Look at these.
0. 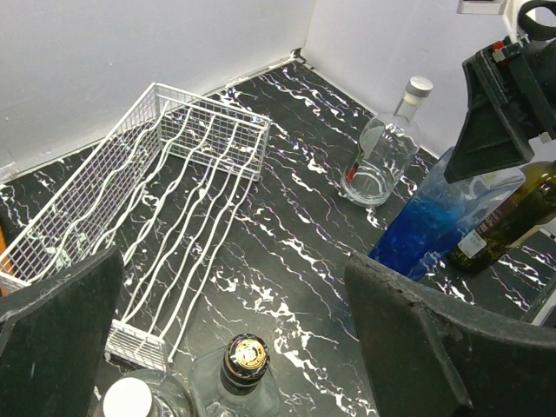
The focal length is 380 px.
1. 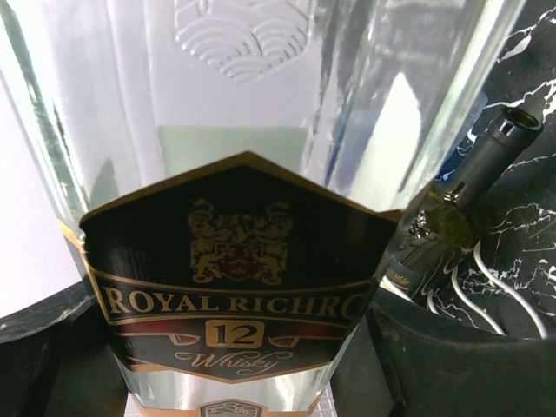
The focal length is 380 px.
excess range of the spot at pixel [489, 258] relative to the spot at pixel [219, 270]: 28.9 cm
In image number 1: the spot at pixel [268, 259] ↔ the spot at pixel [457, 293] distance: 37.3 cm
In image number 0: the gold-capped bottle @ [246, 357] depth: 23.0 cm
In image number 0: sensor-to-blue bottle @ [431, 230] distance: 46.2 cm
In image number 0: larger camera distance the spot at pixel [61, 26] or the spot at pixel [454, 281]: the spot at pixel [454, 281]
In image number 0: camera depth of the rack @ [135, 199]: 62.2 cm
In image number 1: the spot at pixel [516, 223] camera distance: 33.0 cm
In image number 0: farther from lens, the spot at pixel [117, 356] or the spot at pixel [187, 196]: the spot at pixel [187, 196]
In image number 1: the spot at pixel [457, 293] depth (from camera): 38.7 cm
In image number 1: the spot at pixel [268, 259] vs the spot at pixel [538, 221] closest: the spot at pixel [268, 259]
